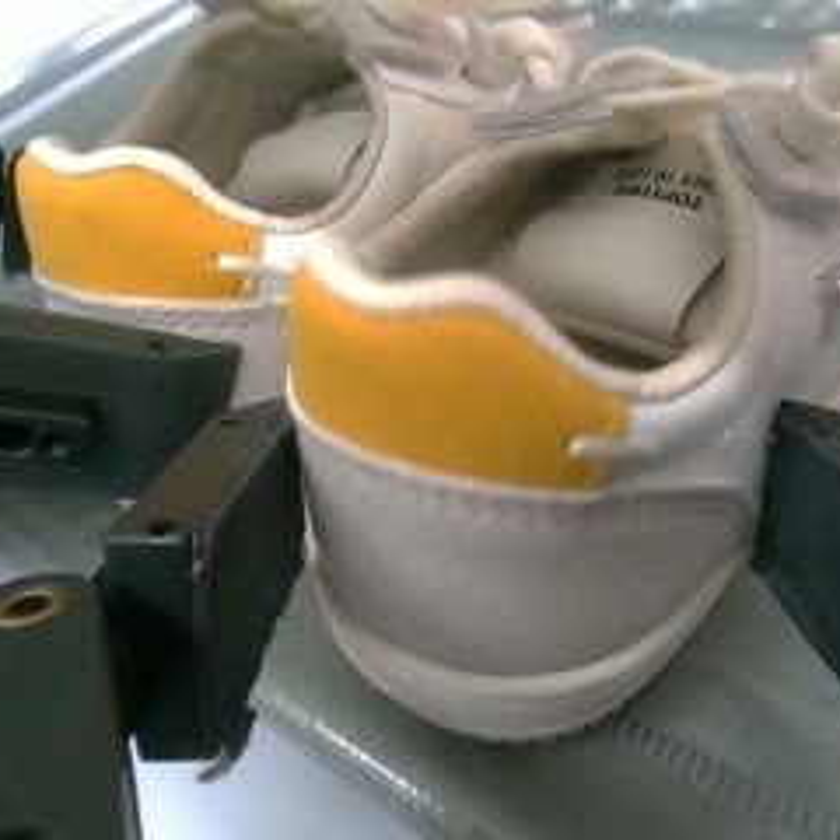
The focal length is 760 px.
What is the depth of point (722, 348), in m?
0.076
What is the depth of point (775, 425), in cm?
8.9
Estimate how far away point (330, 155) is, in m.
0.120
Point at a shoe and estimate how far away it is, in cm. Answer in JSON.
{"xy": [666, 267], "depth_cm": 9.0}
